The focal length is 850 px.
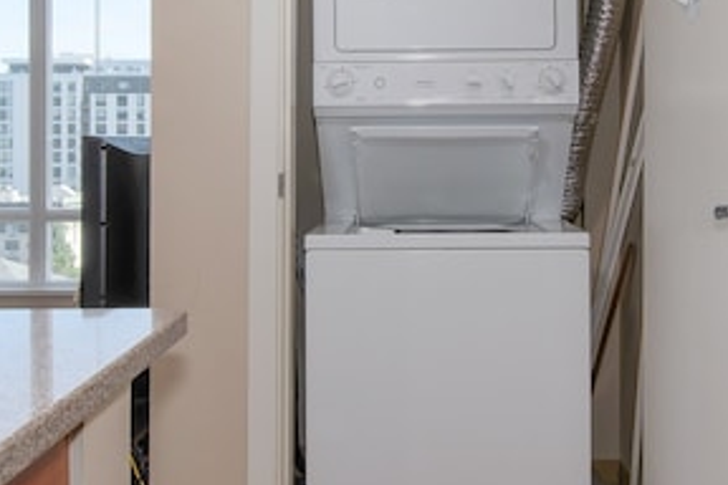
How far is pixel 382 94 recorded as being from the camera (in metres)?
2.00

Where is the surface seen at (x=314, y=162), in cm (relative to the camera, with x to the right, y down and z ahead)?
(-15, -25, 265)

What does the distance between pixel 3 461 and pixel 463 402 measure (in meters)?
1.48

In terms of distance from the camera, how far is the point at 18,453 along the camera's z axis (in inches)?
22.6

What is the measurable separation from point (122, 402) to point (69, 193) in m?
3.87

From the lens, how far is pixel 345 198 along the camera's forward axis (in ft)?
7.29

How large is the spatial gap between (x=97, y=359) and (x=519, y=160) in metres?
1.51

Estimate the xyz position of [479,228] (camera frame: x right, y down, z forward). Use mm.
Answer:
(296, -38, 2141)

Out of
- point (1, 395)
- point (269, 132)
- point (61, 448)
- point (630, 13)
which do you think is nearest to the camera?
point (1, 395)

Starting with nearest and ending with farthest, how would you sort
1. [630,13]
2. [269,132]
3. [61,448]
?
[61,448], [269,132], [630,13]

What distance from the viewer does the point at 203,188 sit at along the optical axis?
6.43 feet

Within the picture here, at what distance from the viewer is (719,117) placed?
127 cm

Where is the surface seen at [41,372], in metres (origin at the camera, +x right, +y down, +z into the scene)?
(-0.25, 0.10, 0.72)

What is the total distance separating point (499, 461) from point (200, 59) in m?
1.13

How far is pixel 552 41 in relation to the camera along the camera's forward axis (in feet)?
6.43

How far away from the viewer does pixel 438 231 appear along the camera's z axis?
2075 mm

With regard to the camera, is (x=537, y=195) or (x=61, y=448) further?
(x=537, y=195)

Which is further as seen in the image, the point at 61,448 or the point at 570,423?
the point at 570,423

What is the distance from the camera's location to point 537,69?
1960 mm

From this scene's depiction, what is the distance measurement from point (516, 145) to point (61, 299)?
3.13m

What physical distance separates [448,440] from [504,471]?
14 cm

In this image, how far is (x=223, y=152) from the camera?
1.95m

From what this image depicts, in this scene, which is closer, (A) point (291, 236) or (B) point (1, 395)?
(B) point (1, 395)
